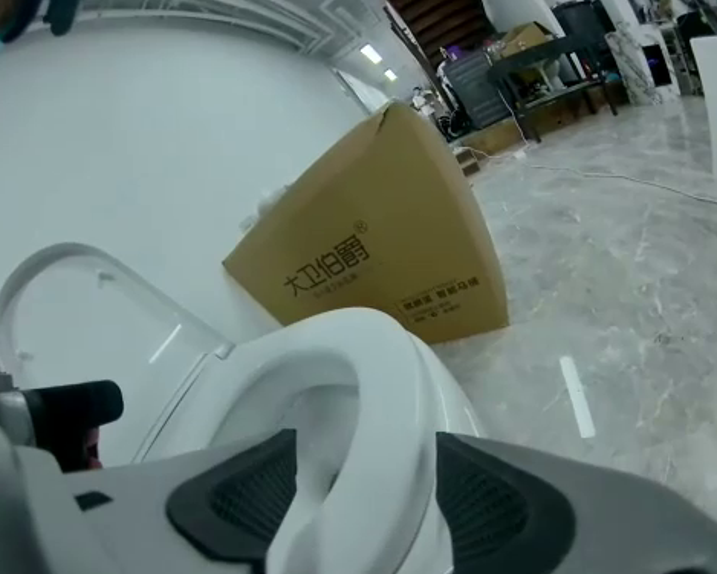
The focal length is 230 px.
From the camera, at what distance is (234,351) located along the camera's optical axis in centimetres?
45.6

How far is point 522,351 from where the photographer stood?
53.1 cm

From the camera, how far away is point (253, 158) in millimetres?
1212

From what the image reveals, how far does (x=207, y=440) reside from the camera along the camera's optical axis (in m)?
0.287

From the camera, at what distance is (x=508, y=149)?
212.9cm

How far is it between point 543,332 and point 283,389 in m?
0.667

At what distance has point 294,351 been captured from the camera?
28.9cm

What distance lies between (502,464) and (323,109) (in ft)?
9.862

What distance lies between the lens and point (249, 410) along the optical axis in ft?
1.155

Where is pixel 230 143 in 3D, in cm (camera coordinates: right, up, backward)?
(-70.1, 81.1, -111.0)

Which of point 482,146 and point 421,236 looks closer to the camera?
point 421,236

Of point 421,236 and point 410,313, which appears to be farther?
point 410,313

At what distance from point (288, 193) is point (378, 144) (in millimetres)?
266

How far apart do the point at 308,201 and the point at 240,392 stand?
1.534 ft

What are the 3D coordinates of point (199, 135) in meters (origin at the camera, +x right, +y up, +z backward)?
(-0.803, 0.798, -0.966)

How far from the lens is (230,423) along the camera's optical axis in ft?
1.062

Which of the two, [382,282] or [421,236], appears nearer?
[421,236]

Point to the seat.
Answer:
(384, 394)
